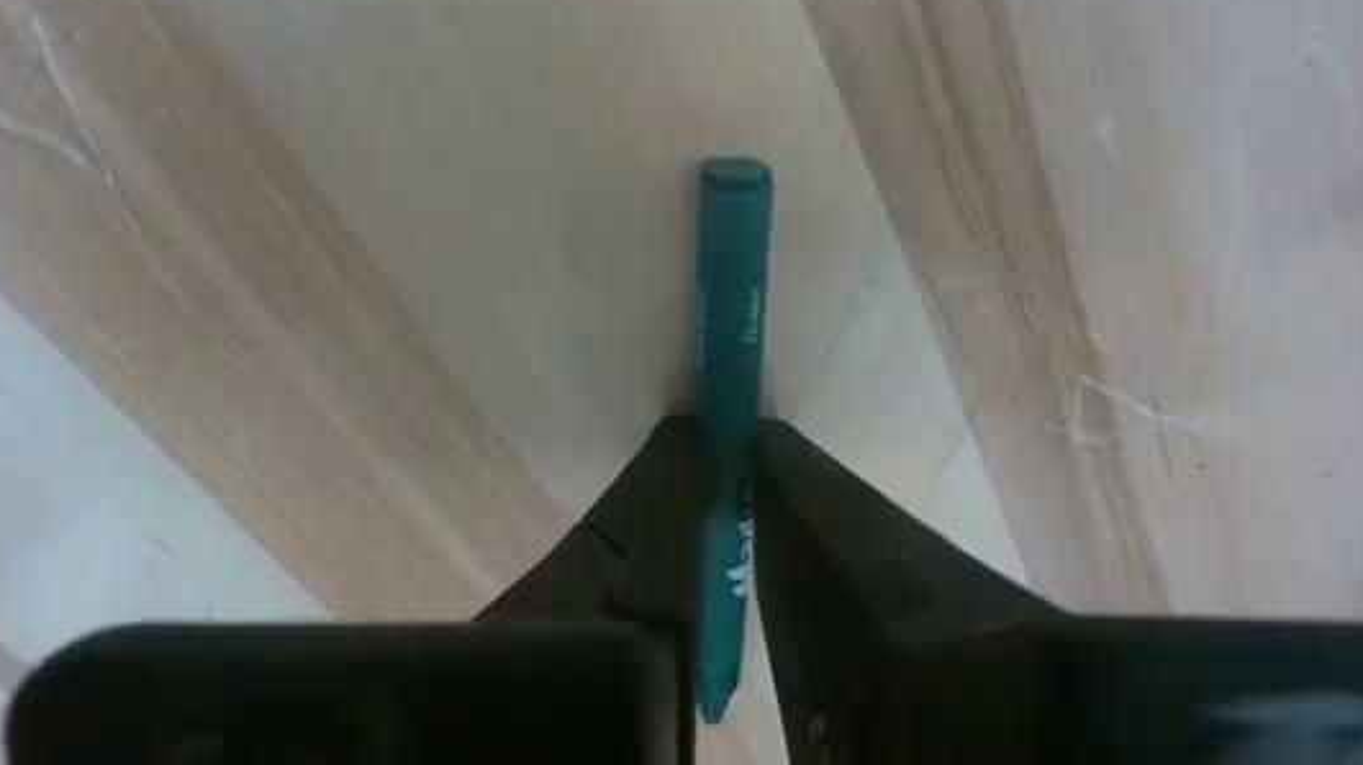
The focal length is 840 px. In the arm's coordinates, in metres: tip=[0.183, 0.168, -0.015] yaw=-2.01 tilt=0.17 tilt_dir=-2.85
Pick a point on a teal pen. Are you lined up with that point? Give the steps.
Teal pen: at (735, 304)
Where the gripper would land: (716, 449)
Error right in the image ≈ 0.000 m
Error up in the image ≈ 0.024 m
Image right, in the arm's axes = (cos(yaw), sin(yaw)) = (cos(-2.01), sin(-2.01)) = (-0.425, -0.905)
Image up, in the arm's axes = (-sin(yaw), cos(yaw)) = (0.905, -0.425)
Move = error right × image right + error up × image up = 0.000 × (-0.425, -0.905) + 0.024 × (0.905, -0.425) = (0.022, -0.010) m
Goal = tip + move = (0.183, 0.168) + (0.022, -0.010) = (0.205, 0.158) m
Distance to move = √(0.022² + (-0.010)²) = 0.024 m
Lined up (within 0.02 m)? 0.024 ≥ 0.02, so no
